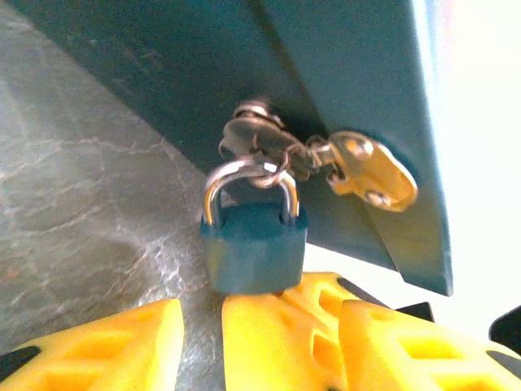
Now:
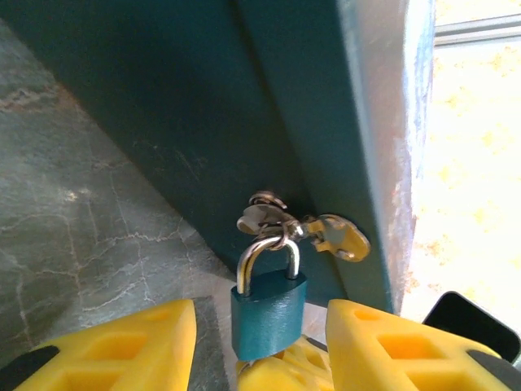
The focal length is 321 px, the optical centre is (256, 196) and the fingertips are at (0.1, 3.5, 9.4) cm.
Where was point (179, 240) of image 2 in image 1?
[165, 157]
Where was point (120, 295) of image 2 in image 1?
[76, 219]
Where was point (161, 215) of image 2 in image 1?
[134, 118]
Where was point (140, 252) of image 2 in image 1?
[104, 166]
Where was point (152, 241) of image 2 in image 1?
[122, 153]
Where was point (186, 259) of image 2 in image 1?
[177, 183]
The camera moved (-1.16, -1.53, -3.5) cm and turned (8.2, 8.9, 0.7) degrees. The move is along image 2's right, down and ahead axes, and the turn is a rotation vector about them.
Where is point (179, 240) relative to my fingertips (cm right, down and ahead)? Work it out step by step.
Match in image 1: (165, 157)
Lens distortion: small
Without the rotation = (165, 157) rotated by (-8.2, -8.9, -0.7) degrees = (109, 204)
Parallax in x = 109 - 179 = -70 px
Pixels from centre = 109 - 256 = -147 px
Depth = (focal length * move right - pixels from centre * move ahead) / parallax = (321 * (-1.16) - (-147) * (-3.5)) / (-70) = (-372.36 - 514.5) / (-70) = -886.86 / (-70) = 12.7 cm
Right of the camera = (x - centre x) * depth / focal length = (179 - 256) * 12.7 / 321 = -3.0 cm
Down from the camera = (y - centre y) * depth / focal length = (240 - 196) * 12.7 / 321 = 1.7 cm
From the fingertips = (right, down, depth) - fingertips = (-3.0, 1.7, 12.7) - (0.1, 3.5, 9.4) = (-3.1, -1.8, 3.3) cm
Would the fingertips close on that exact spot? no
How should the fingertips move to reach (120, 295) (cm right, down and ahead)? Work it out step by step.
Match in image 1: (76, 219)
Lens distortion: small
Without the rotation = (76, 219) rotated by (-8.2, -8.9, -0.7) degrees = (-1, 274)
Parallax in x = -1 - 120 = -121 px
Pixels from centre = -1 - 256 = -257 px
Depth = (focal length * move right - pixels from centre * move ahead) / parallax = (321 * (-1.16) - (-257) * (-3.5)) / (-121) = (-372.36 - 899.5) / (-121) = -1271.86 / (-121) = 10.5 cm
Right of the camera = (x - centre x) * depth / focal length = (120 - 256) * 10.5 / 321 = -4.4 cm
Down from the camera = (y - centre y) * depth / focal length = (295 - 196) * 10.5 / 321 = 3.2 cm
From the fingertips = (right, down, depth) - fingertips = (-4.4, 3.2, 10.5) - (0.1, 3.5, 9.4) = (-4.5, -0.3, 1.1) cm
Would the fingertips close on that exact spot? maybe
